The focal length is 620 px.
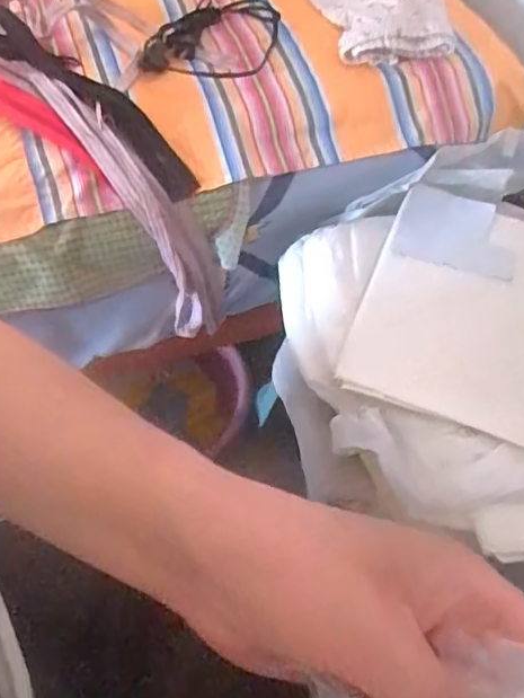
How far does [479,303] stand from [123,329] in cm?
37.0

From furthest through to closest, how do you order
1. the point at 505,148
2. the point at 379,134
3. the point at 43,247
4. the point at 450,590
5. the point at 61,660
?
1. the point at 505,148
2. the point at 379,134
3. the point at 43,247
4. the point at 61,660
5. the point at 450,590

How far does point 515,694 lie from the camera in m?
0.181

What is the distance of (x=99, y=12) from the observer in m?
0.631

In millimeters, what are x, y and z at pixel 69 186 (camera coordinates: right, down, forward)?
(-177, -149, 563)

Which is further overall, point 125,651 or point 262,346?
point 262,346

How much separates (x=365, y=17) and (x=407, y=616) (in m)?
0.596

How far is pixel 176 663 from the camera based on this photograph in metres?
0.436

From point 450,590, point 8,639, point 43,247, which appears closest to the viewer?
point 450,590

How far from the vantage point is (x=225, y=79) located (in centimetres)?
59.2

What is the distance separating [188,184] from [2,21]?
0.267m

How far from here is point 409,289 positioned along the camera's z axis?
60.3cm

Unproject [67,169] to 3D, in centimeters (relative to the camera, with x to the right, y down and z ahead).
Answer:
(-18.0, -16.5, 56.4)

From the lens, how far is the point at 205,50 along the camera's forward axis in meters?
0.624

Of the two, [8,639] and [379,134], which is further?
[379,134]

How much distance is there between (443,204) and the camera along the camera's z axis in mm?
644

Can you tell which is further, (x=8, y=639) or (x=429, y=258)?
(x=429, y=258)

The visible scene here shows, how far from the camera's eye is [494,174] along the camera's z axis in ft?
2.165

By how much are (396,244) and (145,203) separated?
25.0 cm

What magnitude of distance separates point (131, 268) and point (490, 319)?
0.348 metres

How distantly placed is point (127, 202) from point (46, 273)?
10.0 cm

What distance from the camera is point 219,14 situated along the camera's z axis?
2.079 feet

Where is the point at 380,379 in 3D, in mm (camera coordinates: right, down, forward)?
(105, 26, 559)
